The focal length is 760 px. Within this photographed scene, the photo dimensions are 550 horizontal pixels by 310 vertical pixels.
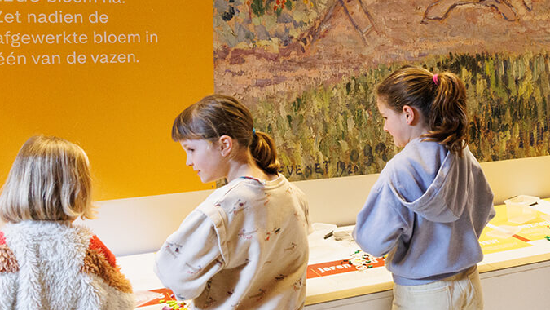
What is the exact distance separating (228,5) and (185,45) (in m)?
0.21

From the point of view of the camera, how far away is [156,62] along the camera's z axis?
8.57 ft

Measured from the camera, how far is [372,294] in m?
2.35

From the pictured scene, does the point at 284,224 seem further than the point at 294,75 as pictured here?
No

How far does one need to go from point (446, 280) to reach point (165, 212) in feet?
3.45

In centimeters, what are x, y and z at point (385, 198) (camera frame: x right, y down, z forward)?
(31, 12, 213)

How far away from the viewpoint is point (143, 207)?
2713mm

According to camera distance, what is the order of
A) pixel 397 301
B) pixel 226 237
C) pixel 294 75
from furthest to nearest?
pixel 294 75
pixel 397 301
pixel 226 237

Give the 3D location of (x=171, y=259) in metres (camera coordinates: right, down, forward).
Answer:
(-0.25, 0.25, 1.89)

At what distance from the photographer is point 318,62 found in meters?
2.87

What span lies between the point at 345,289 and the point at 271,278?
0.40 m

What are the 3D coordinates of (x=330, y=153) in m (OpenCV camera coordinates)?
(0.22, 0.00, 2.96)

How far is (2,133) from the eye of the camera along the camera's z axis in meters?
2.46

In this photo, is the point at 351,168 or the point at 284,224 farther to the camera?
the point at 351,168

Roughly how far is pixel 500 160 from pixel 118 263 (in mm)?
1687

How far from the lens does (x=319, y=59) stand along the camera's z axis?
2.87 metres

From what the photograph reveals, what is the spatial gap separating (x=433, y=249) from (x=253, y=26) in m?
1.06

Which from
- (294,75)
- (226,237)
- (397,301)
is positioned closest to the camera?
(226,237)

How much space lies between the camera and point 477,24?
124 inches

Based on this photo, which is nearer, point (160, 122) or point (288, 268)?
point (288, 268)

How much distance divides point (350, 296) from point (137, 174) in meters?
0.86

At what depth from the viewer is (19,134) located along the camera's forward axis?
2.48 meters

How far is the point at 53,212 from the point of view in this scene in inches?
74.0
